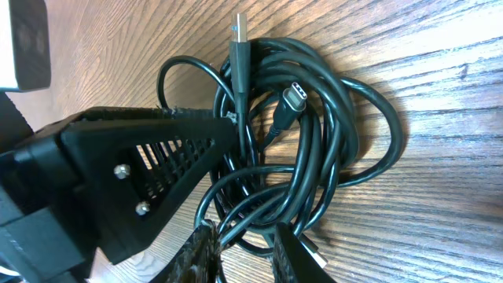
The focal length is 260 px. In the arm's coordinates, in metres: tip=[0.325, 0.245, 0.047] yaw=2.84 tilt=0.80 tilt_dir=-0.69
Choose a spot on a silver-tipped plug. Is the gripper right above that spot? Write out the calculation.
Silver-tipped plug: at (238, 26)
Where the gripper would land: (298, 208)
Error right in the picture ≈ -0.034 m
Error up in the picture ≈ 0.085 m
Picture right, in the arm's axes = (cos(yaw), sin(yaw)) = (cos(2.84), sin(2.84)) = (-0.955, 0.297)
Picture up, in the arm's axes = (-sin(yaw), cos(yaw)) = (-0.297, -0.955)
Move = error right * picture right + error up * picture up = -0.034 * (-0.955, 0.297) + 0.085 * (-0.297, -0.955) = (0.007, -0.091) m
New position = tip + move = (0.325, 0.245) + (0.007, -0.091) = (0.332, 0.154) m
Distance to move = sqrt(0.007^2 + (-0.091)^2) = 0.091 m
Lined up (within 0.02 m)? 0.091 >= 0.02, so no
